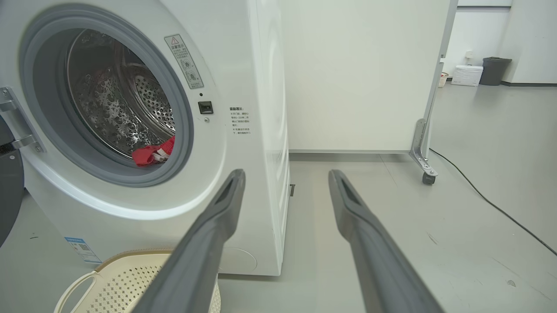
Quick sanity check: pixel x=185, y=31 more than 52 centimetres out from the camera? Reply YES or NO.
NO

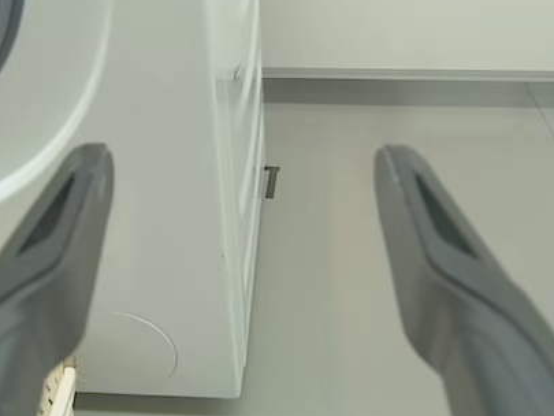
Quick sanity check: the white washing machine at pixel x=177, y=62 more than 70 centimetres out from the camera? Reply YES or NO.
NO

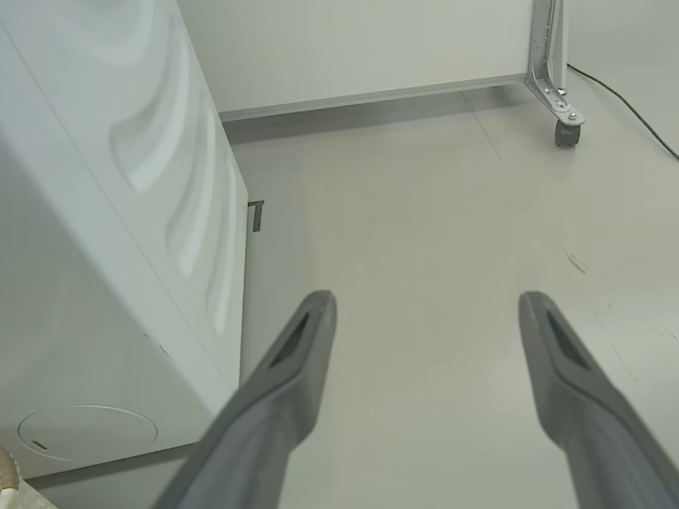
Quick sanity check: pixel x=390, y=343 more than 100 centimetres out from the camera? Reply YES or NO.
NO

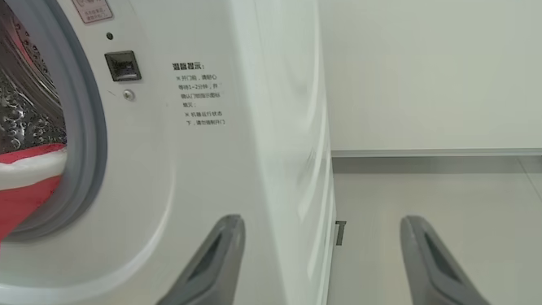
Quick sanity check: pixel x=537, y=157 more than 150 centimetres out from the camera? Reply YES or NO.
NO

